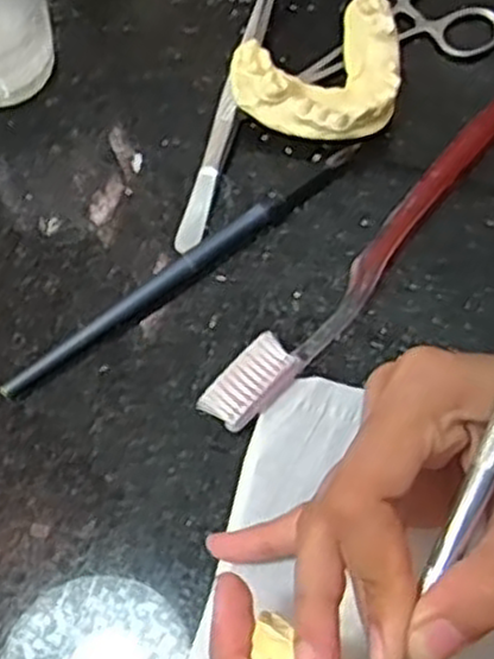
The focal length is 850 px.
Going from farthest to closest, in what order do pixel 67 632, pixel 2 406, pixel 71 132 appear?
pixel 71 132 → pixel 2 406 → pixel 67 632

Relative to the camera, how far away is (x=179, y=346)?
32.6 cm

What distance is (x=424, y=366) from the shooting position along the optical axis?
0.23m

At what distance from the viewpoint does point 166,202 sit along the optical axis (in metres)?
0.35

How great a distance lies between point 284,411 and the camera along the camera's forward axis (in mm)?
309

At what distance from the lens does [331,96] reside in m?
0.36

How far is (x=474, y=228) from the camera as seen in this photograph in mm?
338

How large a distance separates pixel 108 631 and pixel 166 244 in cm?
14.9

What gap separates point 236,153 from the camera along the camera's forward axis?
14.30 inches

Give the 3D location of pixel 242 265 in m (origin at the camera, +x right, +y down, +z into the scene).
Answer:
(-0.001, -0.025, 0.338)

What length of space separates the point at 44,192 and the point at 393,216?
14.3 cm

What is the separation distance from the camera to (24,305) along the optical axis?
33.8 centimetres

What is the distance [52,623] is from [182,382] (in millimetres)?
96

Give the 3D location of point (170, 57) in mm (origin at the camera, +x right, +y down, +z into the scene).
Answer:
(-33, -118, 383)

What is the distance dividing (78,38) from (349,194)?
0.14 meters

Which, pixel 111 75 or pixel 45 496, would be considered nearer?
pixel 45 496

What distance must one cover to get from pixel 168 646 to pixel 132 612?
0.056 ft

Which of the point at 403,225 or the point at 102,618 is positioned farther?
the point at 403,225

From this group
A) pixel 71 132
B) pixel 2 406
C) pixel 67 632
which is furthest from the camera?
pixel 71 132

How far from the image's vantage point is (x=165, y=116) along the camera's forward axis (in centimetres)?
37.0

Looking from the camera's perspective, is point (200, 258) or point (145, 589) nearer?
point (145, 589)

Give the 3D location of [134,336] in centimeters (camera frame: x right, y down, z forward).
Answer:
(-4.3, 0.3, 32.9)

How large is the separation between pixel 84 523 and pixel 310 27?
0.23 metres
